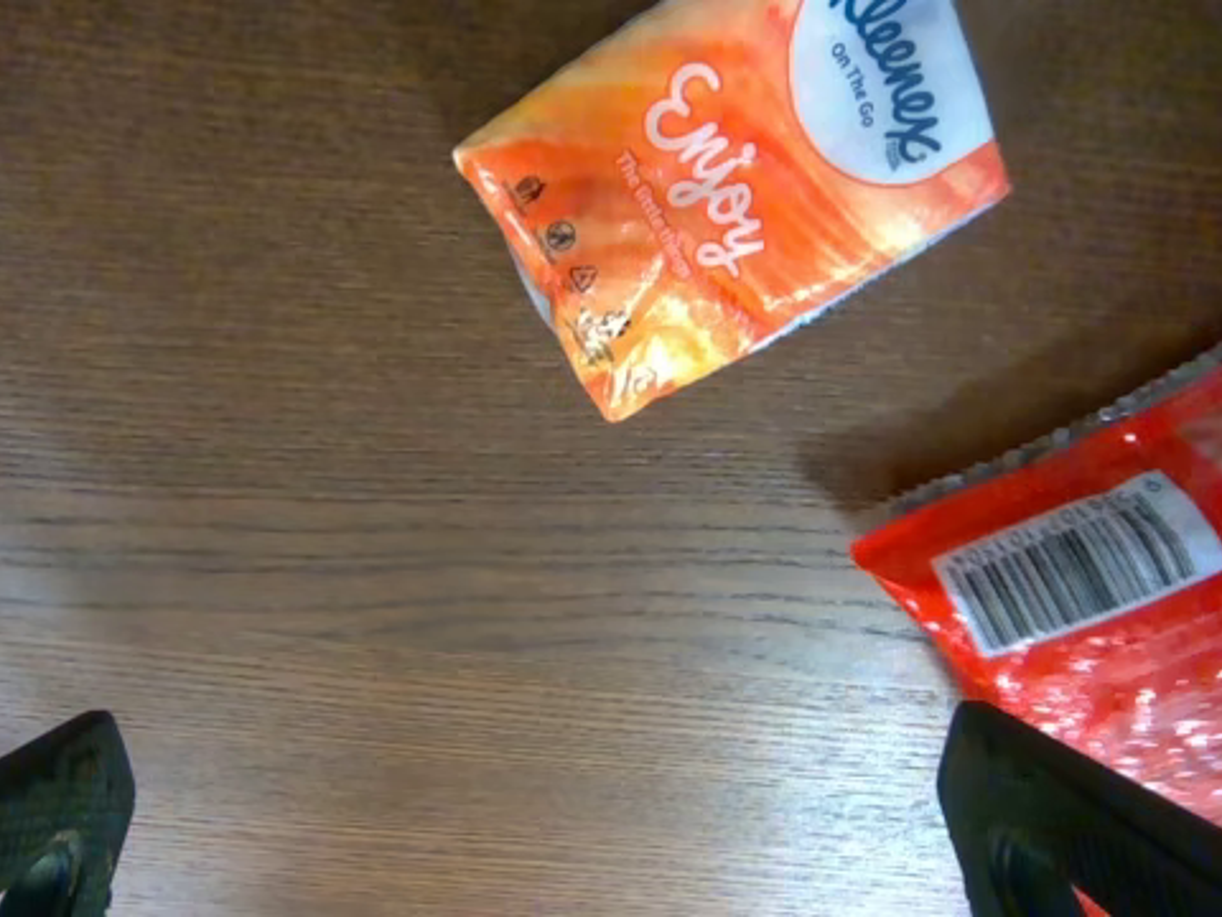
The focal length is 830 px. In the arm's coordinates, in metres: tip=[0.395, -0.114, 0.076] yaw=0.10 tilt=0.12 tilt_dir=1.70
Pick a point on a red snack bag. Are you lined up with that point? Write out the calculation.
Red snack bag: at (1118, 571)
Going straight down, the gripper lands at: (539, 491)
Gap right in the picture: about 0.108 m
Gap up in the picture: about -0.005 m
Picture right, in the arm's axes = (cos(yaw), sin(yaw)) = (cos(0.10), sin(0.10)) = (0.995, 0.100)
Picture up, in the arm's axes = (-sin(yaw), cos(yaw)) = (-0.100, 0.995)
Move = gap right * picture right + gap up * picture up = 0.108 * (0.995, 0.100) + (-0.005) * (-0.100, 0.995) = (0.108, 0.006) m
Target = tip + move = (0.395, -0.114) + (0.108, 0.006) = (0.503, -0.108) m
Length of the move = sqrt(0.108^2 + 0.006^2) = 0.108 m
Lined up (within 0.02 m)? 0.108 >= 0.02, so no
